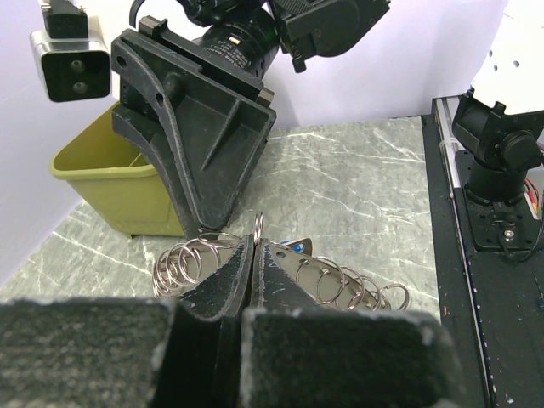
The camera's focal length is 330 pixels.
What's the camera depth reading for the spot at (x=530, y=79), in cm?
About 31.9 centimeters
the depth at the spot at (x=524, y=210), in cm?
About 41.8 centimeters
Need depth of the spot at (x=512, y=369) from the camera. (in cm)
About 30.8 centimeters
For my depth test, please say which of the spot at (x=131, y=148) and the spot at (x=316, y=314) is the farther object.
The spot at (x=131, y=148)
